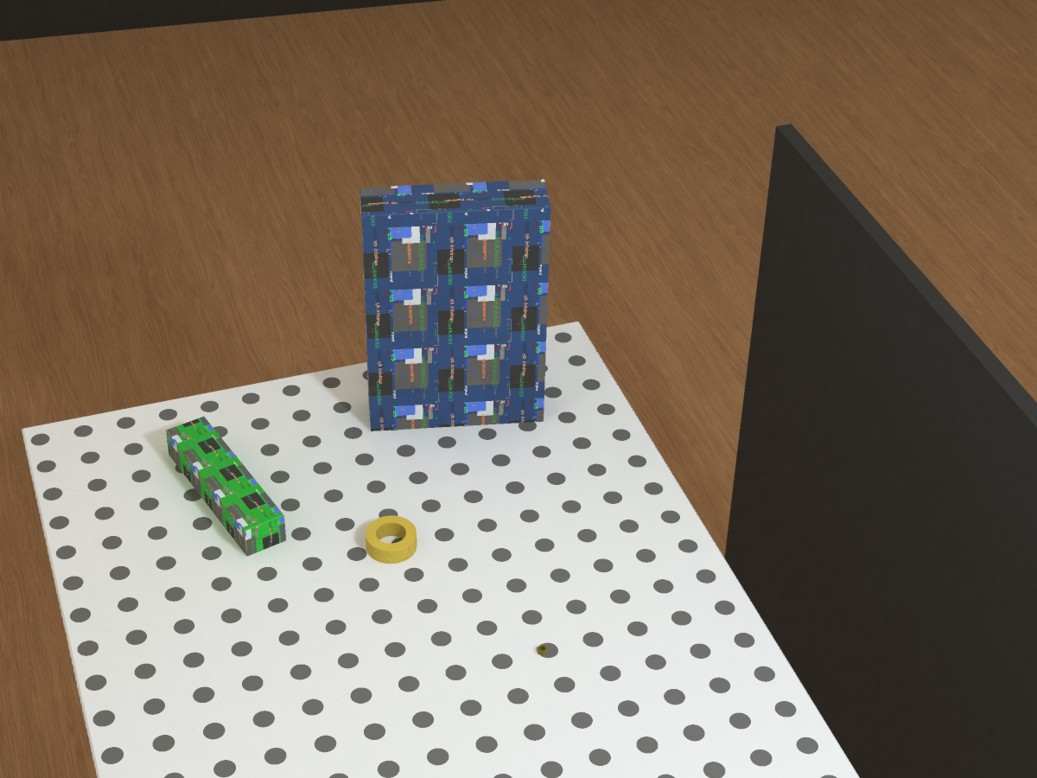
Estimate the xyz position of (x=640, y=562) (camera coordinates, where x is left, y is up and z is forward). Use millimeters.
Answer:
(-128, -182, 1983)

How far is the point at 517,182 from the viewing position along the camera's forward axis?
201.5 centimetres

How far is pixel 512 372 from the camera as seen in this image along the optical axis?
2.110 metres

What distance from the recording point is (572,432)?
214.7 cm

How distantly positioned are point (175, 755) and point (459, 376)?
1.816ft

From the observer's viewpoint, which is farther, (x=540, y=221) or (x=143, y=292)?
(x=143, y=292)

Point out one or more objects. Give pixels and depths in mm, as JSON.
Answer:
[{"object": "box", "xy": [226, 486], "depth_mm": 2009}]

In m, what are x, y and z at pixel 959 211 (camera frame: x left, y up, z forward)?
(-0.870, 0.350, 3.722)

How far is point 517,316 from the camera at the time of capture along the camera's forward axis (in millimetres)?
2063

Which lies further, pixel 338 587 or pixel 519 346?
pixel 519 346

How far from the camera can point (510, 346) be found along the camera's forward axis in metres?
2.087

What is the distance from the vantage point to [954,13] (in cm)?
437.8

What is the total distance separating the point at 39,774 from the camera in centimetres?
258.0

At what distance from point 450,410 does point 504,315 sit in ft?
0.468

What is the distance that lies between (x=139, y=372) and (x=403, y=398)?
4.180 ft

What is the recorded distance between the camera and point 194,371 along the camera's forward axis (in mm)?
3280

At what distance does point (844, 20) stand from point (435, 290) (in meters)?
2.569
